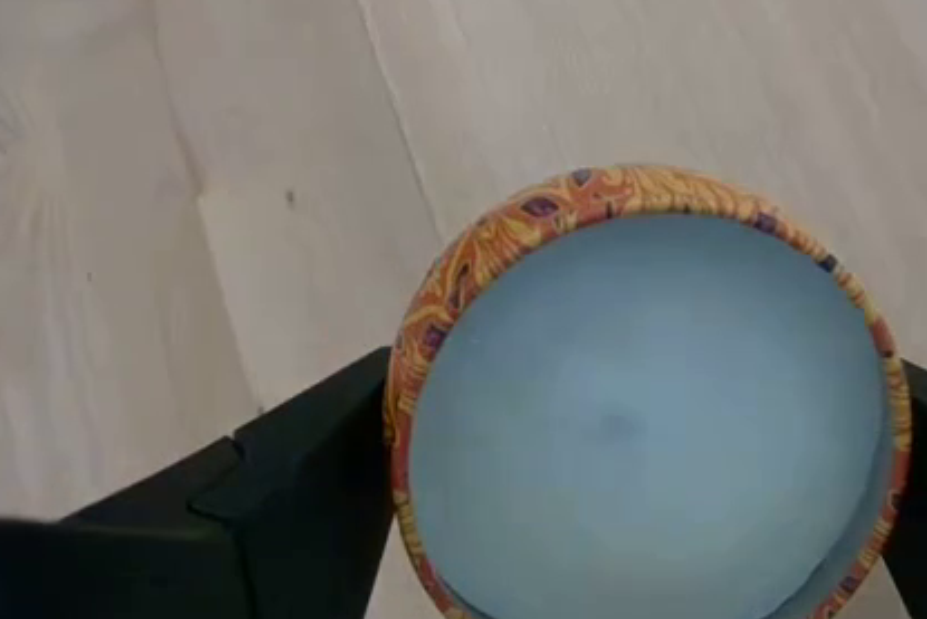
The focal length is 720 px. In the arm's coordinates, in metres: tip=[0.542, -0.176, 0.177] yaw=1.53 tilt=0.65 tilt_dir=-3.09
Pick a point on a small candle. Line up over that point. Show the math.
Small candle: at (644, 434)
Spot straight below the gripper: (616, 373)
Gap right in the image ≈ 0.002 m
Gap up in the image ≈ -0.010 m
Image right, in the arm's axes = (cos(yaw), sin(yaw)) = (cos(1.53), sin(1.53)) = (0.041, 0.999)
Image up, in the arm's axes = (-sin(yaw), cos(yaw)) = (-0.999, 0.041)
Move = gap right × image right + gap up × image up = 0.002 × (0.041, 0.999) + (-0.010) × (-0.999, 0.041) = (0.010, 0.002) m
Goal = tip + move = (0.542, -0.176) + (0.010, 0.002) = (0.552, -0.174) m
Distance to move = √(0.010² + 0.002²) = 0.010 m
Already lined up (within 0.02 m)? 0.010 < 0.02, so yes
